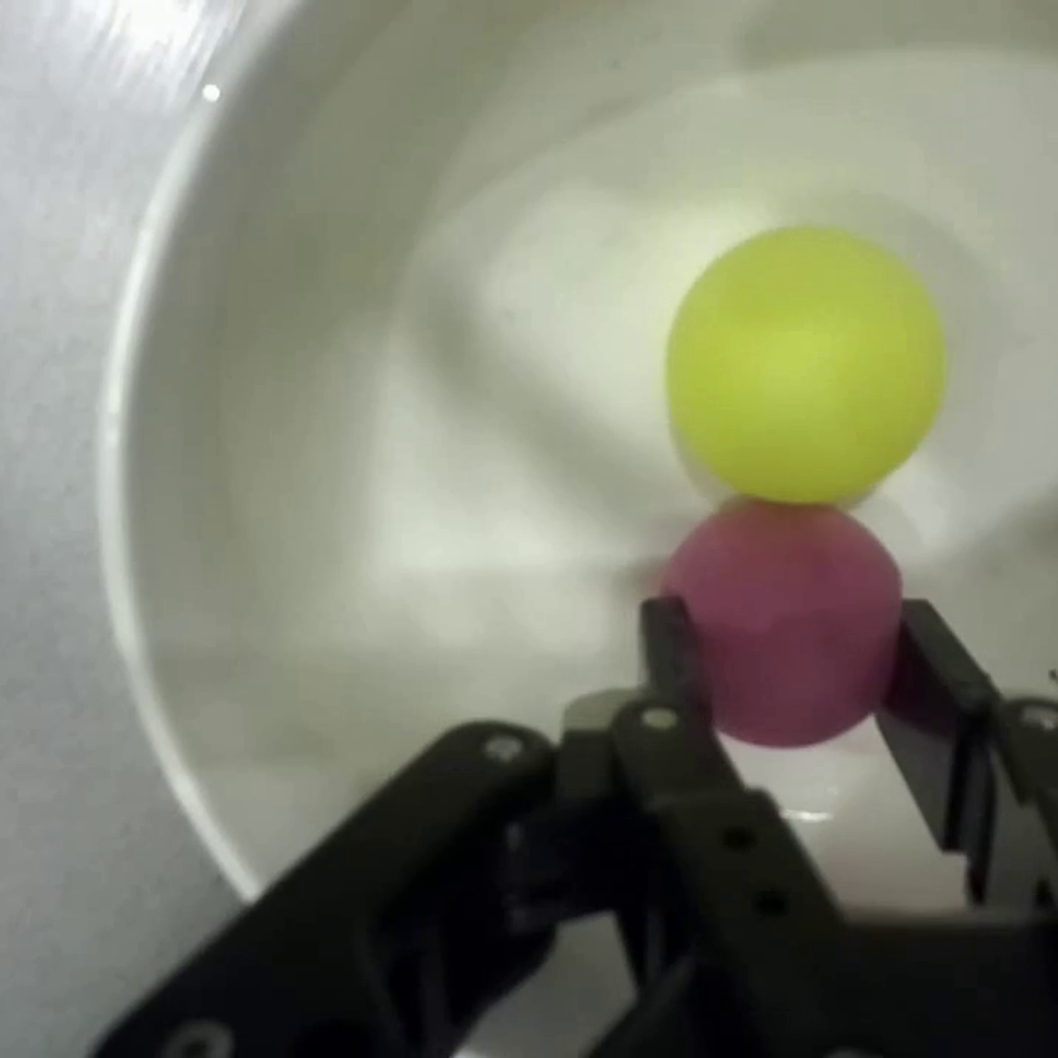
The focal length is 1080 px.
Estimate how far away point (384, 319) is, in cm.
15.6
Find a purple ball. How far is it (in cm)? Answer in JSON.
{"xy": [783, 575], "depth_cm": 15.8}
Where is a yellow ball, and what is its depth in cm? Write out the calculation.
Position in the image: (808, 332)
Opposite edges: (667, 365), (944, 365)
Apparent size = 944 - 667 = 277 px
Actual size: about 3.7 cm
Distance = focal length * actual size / apparent size = 1080 * 3.7 / 277 = 14.4 cm
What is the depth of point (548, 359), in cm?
17.0
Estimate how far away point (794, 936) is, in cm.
8.5
